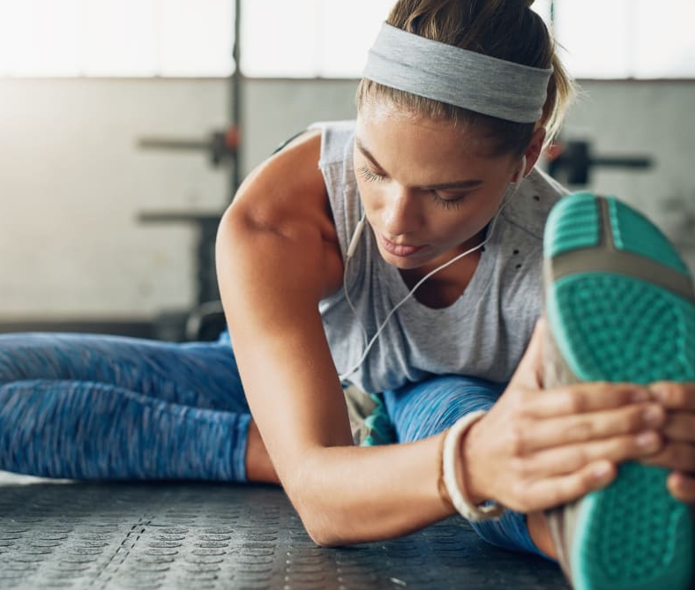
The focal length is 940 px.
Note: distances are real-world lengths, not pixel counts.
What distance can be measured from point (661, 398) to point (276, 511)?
0.68 m

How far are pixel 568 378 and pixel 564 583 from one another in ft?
1.02

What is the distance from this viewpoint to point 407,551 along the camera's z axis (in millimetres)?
1006

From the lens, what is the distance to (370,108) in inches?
36.7

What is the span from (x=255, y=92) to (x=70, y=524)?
4.07 meters

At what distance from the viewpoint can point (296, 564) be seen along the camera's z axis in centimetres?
95

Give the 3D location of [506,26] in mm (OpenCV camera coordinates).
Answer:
(160, -269, 944)

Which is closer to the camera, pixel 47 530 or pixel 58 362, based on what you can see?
pixel 47 530

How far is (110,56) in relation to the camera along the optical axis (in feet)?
16.1

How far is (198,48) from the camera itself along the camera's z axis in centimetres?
491

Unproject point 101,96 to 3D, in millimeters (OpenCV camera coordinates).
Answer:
(-1289, -1041, 4916)

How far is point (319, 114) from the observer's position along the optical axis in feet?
16.3

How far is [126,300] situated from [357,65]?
5.71 feet

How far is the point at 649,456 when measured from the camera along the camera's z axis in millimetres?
641

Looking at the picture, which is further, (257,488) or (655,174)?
(655,174)

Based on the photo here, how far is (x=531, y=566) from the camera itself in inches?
37.1

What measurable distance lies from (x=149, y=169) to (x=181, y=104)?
1.25ft

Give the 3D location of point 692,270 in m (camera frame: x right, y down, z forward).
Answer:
(1.74, -0.13, 4.77)

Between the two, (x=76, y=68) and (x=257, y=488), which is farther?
(x=76, y=68)

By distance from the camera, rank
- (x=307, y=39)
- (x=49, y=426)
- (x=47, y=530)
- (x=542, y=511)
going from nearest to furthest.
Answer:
(x=542, y=511) < (x=47, y=530) < (x=49, y=426) < (x=307, y=39)

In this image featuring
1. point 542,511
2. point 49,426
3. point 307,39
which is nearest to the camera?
point 542,511

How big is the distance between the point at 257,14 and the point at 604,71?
1.84m

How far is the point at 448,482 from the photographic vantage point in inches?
29.2
